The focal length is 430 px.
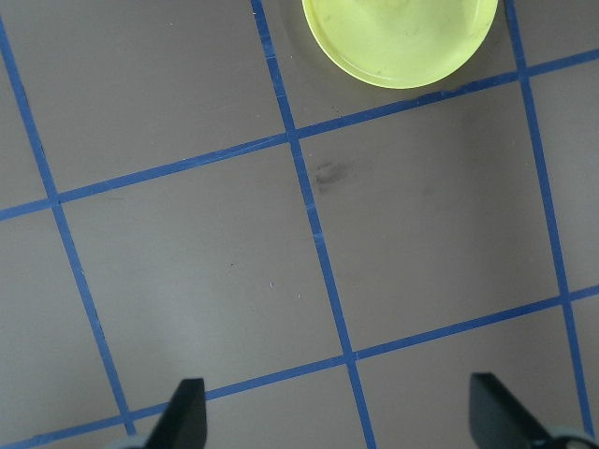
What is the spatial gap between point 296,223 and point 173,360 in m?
0.194

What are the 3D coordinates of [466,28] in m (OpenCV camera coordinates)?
(0.157, -0.188, 0.415)

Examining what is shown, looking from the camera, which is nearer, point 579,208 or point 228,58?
point 228,58

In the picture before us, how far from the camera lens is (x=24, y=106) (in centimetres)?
41.5

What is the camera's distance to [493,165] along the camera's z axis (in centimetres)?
44.1

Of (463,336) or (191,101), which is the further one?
(463,336)

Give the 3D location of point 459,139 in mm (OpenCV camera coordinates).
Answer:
(157, -85, 436)

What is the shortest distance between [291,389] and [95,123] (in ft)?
1.102

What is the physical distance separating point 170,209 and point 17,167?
0.502 feet

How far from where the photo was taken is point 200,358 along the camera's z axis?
0.454m

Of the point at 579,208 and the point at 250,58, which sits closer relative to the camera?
the point at 250,58

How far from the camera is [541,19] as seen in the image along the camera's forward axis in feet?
1.392

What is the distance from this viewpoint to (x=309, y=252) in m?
0.444

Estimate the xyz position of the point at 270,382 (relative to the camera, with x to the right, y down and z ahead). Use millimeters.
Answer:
(-34, 168, 461)

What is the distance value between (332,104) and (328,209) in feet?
0.340

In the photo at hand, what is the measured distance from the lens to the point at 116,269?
439 mm

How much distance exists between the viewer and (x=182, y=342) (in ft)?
1.480

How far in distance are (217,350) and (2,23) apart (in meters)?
0.379

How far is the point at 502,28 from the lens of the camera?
0.424 metres

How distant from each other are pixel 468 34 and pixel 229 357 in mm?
402

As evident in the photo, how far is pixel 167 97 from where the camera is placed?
419 millimetres
